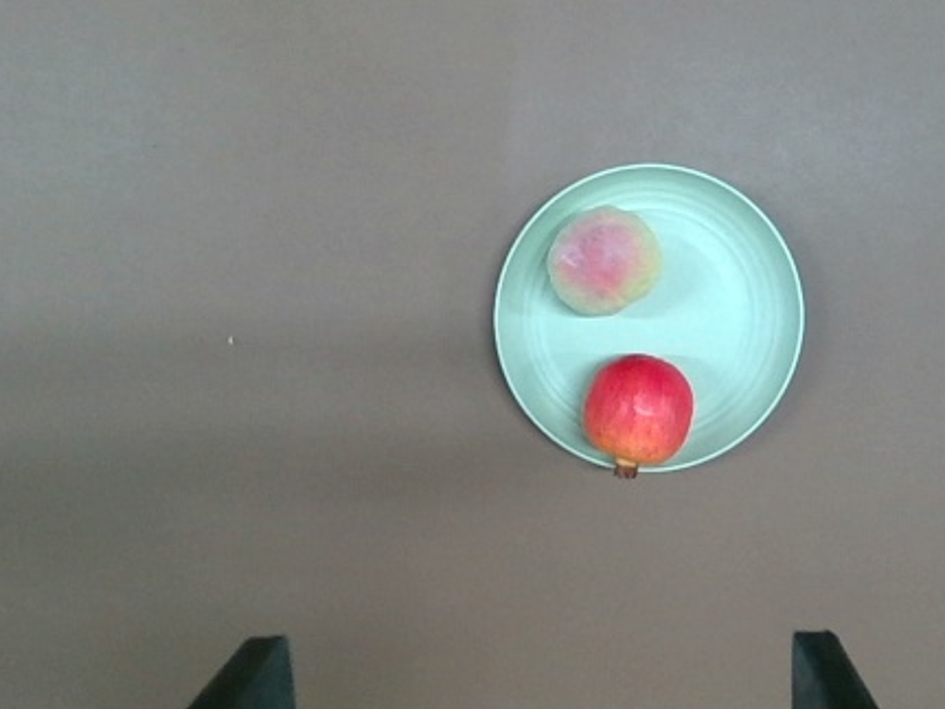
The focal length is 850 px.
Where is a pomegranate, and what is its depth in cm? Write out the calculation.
Pixel: (641, 400)
Endpoints: (588, 437), (689, 384)
Span in pixels = √((689 - 588)² + (437 - 384)²) = 114 px
Real span ≈ 7.9 cm
Depth = focal length × real span / span in pixels = 850 × 7.9 / 114 = 58.9 cm
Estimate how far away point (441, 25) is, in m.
0.610
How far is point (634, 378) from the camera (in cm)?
58.2
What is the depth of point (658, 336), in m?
0.634
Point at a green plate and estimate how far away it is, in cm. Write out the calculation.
Pixel: (722, 314)
Endpoints: (494, 318), (803, 318)
Span in pixels = 803 - 494 = 309 px
Real span ≈ 22.6 cm
Depth = focal length × real span / span in pixels = 850 × 22.6 / 309 = 62.2 cm
